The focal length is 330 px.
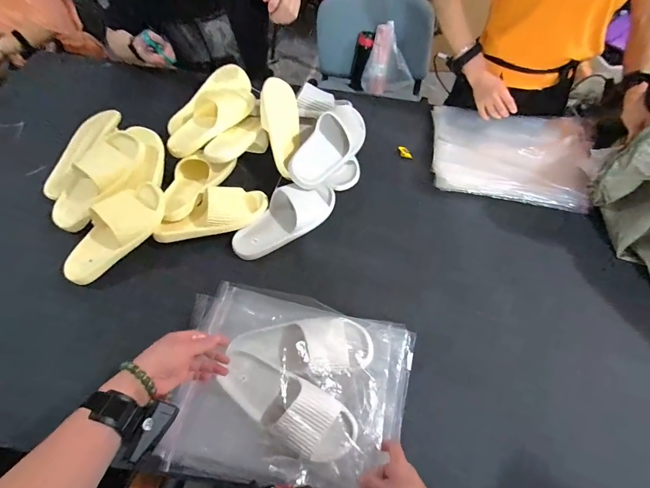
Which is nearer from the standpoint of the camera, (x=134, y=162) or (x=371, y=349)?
(x=371, y=349)

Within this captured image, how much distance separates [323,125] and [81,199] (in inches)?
21.72

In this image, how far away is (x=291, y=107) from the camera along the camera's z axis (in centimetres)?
85.5

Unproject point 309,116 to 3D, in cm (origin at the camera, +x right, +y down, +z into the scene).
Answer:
(-3.8, -33.5, 89.5)

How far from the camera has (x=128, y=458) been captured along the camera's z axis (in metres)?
0.393

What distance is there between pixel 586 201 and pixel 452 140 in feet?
1.137

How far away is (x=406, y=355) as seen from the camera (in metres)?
0.613

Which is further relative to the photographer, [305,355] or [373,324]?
[373,324]

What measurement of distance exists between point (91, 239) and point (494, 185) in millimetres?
902

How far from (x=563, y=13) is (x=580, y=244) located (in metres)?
0.512

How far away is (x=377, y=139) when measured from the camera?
868 millimetres

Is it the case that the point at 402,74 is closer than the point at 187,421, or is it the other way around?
the point at 187,421

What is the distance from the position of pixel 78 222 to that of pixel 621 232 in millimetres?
1194

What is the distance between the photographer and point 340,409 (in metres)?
0.547

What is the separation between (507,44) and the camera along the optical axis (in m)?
0.783

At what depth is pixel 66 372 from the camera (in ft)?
2.986

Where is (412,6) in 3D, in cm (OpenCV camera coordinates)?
(34.5, -91.7, 130.0)

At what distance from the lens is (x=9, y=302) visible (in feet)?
2.914

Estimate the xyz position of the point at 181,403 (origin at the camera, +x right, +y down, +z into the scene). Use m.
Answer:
(-0.249, 0.279, 0.582)

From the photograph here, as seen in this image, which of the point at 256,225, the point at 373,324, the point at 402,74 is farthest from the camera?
the point at 402,74

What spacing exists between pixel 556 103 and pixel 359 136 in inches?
21.57

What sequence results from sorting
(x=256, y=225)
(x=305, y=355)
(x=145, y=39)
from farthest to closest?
(x=145, y=39) > (x=256, y=225) > (x=305, y=355)

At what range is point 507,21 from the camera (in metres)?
0.757
